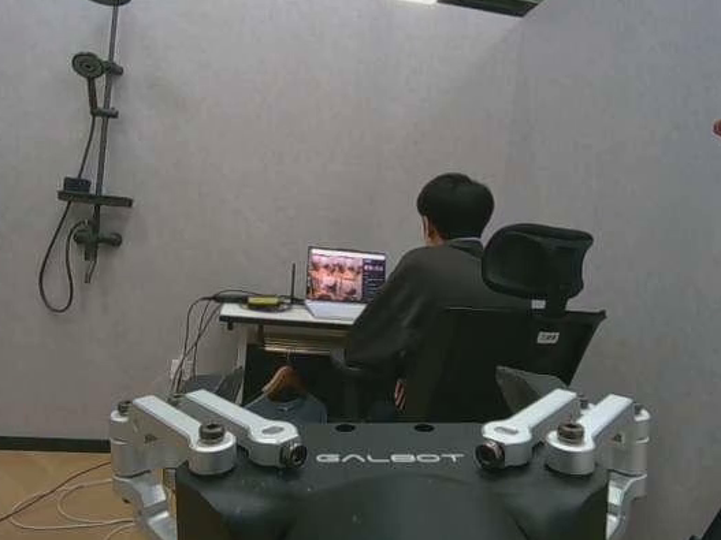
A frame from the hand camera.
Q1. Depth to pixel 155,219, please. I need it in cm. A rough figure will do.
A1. 225

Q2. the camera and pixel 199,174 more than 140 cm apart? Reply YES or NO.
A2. YES

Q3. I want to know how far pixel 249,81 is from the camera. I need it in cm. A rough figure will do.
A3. 228

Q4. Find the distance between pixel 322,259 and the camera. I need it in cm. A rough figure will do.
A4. 221

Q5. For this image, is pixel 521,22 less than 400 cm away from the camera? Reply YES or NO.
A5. YES

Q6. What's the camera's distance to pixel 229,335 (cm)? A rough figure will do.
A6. 235

